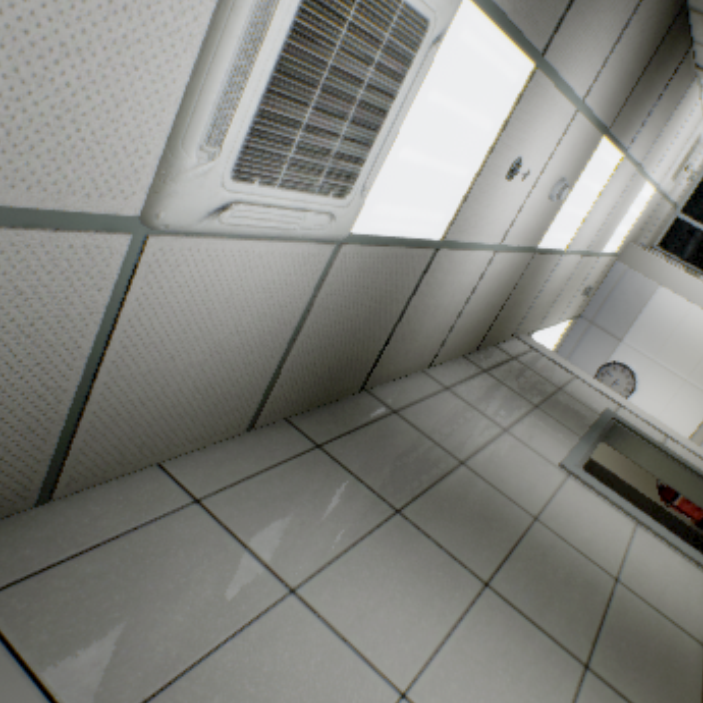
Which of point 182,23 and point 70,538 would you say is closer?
point 182,23

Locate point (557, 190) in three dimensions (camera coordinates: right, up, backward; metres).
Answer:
(1.44, 1.12, -4.45)

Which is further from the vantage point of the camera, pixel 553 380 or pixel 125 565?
pixel 553 380

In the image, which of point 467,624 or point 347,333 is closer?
point 467,624

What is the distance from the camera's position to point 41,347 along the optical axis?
1701mm

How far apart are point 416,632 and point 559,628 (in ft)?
2.52

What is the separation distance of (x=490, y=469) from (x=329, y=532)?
143cm

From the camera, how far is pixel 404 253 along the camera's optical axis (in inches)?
124

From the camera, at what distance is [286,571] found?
2.33 meters

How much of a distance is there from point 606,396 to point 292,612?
190 inches

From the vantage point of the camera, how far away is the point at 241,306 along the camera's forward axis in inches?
90.7

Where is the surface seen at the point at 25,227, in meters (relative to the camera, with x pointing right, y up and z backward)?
(-0.72, 0.28, -1.47)

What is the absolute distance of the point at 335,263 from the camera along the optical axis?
2658 millimetres

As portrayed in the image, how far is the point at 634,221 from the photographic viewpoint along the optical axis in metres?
8.33

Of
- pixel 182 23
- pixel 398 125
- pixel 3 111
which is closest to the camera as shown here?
pixel 3 111

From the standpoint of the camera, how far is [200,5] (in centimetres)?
146

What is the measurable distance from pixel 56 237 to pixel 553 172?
3539mm

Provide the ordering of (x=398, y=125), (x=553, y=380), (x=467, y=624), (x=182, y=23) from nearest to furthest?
(x=182, y=23)
(x=398, y=125)
(x=467, y=624)
(x=553, y=380)

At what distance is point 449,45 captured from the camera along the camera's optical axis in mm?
2363

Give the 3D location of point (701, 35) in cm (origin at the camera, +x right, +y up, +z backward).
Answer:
(278, 251, -500)

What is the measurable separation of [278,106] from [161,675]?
156 centimetres

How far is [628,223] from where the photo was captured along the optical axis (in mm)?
8025

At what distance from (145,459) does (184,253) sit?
875 millimetres
